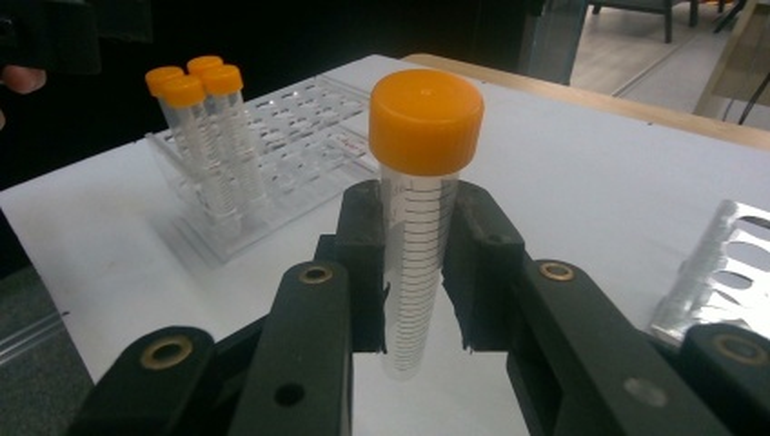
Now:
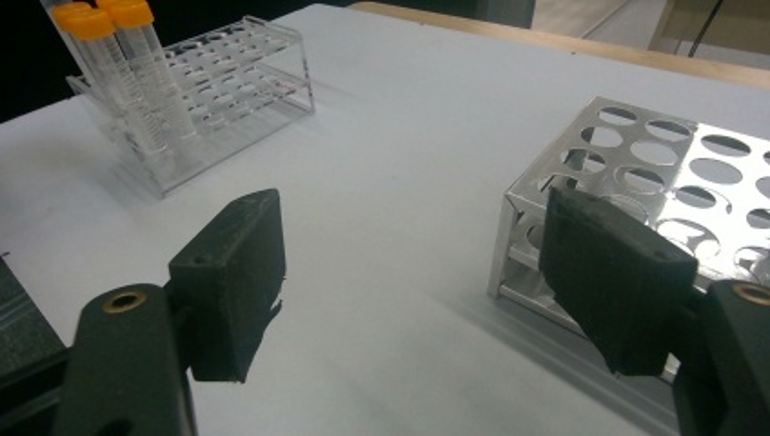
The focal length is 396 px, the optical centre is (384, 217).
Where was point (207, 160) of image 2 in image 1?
[272, 222]
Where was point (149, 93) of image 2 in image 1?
[227, 157]
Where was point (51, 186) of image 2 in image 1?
[114, 237]
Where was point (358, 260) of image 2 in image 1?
[441, 359]
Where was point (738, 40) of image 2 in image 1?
out of view
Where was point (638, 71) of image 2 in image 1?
[727, 149]
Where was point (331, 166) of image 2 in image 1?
hidden
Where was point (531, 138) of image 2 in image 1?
[618, 221]
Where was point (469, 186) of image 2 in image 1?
hidden
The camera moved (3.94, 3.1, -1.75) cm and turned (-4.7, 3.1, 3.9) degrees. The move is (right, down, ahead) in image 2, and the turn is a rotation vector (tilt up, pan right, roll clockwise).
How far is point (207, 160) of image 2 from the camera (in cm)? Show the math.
In image 1: (272, 222)
Lens distortion: small
Corrected for the turn = (272, 222) rotated by (4.7, -3.1, -3.9) degrees = (248, 198)
Disparity in x = 248 - 207 = 41 px
Pixels from centre = 248 - 384 = -136 px
Depth = (focal length * move right - pixels from centre * move ahead) / disparity = (396 * 3.94 - (-136) * (-1.75)) / 41 = (1560.24 - 238) / 41 = 1322.24 / 41 = 32.2 cm
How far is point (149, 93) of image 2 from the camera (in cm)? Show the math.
In image 1: (227, 157)
Lens distortion: small
Corrected for the turn = (227, 157) rotated by (4.7, -3.1, -3.9) degrees = (194, 134)
Disparity in x = 194 - 149 = 45 px
Pixels from centre = 194 - 384 = -190 px
Depth = (focal length * move right - pixels from centre * move ahead) / disparity = (396 * 3.94 - (-190) * (-1.75)) / 45 = (1560.24 - 332.5) / 45 = 1227.74 / 45 = 27.3 cm
